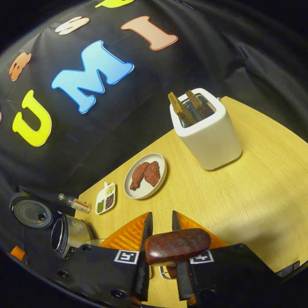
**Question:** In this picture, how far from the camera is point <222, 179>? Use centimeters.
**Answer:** 30.0 cm.

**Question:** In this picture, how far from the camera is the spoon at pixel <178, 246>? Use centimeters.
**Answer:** 5.7 cm.

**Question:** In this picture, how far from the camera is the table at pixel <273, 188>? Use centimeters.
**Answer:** 19.2 cm.

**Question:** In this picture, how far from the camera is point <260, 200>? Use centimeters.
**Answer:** 19.8 cm.

